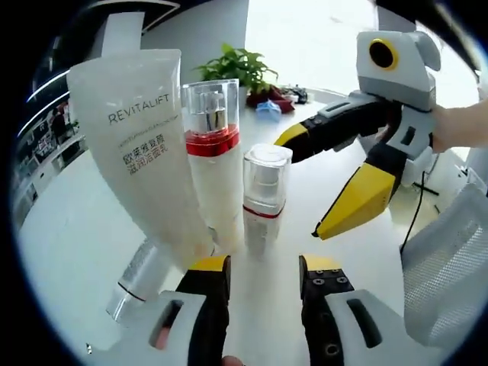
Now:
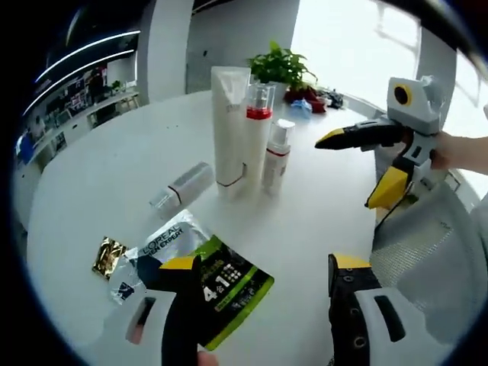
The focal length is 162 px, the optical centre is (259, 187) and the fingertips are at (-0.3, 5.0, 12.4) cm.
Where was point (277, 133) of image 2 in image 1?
[259, 175]
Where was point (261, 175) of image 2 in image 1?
[243, 237]
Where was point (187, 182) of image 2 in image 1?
[139, 273]
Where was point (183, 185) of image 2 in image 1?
[135, 279]
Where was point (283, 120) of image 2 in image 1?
[265, 151]
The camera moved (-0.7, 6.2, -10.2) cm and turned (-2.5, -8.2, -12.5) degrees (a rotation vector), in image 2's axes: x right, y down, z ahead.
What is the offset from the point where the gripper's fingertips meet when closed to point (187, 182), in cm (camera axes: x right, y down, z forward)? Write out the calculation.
Match in image 1: (139, 273)
Lens distortion: too large to triangulate
Depth by eye ≈ 23.2 cm
Right of the camera ≈ -11.2 cm
Down from the camera ≈ -0.8 cm
Offset = (right, down, depth) − fingertips = (-11.2, -0.8, 23.2) − (-0.3, 5.0, 12.4) = (-10.9, -5.8, 10.8) cm
Between the fingers? no
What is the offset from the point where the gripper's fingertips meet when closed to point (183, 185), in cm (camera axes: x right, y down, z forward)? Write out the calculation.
Match in image 1: (135, 279)
Lens distortion: too large to triangulate
Depth by eye ≈ 22.6 cm
Right of the camera ≈ -11.6 cm
Down from the camera ≈ -0.3 cm
Offset = (right, down, depth) − fingertips = (-11.6, -0.3, 22.6) − (-0.3, 5.0, 12.4) = (-11.3, -5.3, 10.2) cm
Between the fingers? no
